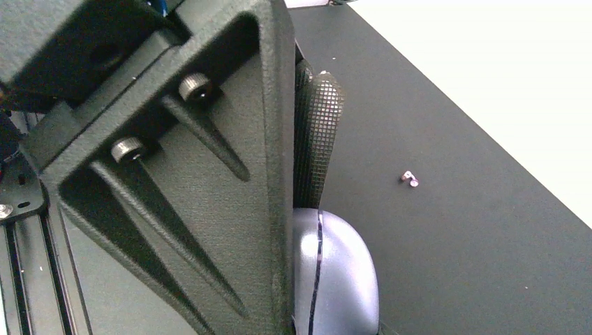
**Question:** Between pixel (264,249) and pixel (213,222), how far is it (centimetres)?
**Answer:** 1.4 cm.

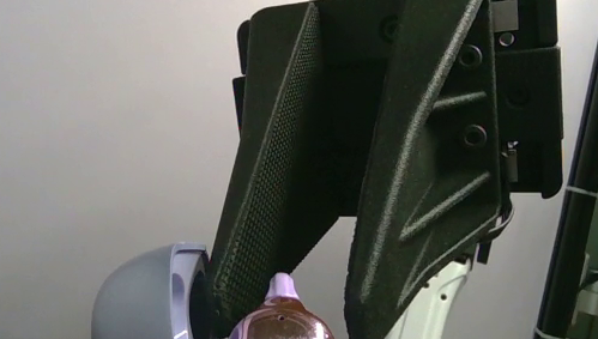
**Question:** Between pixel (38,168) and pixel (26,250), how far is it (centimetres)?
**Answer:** 12.7 cm.

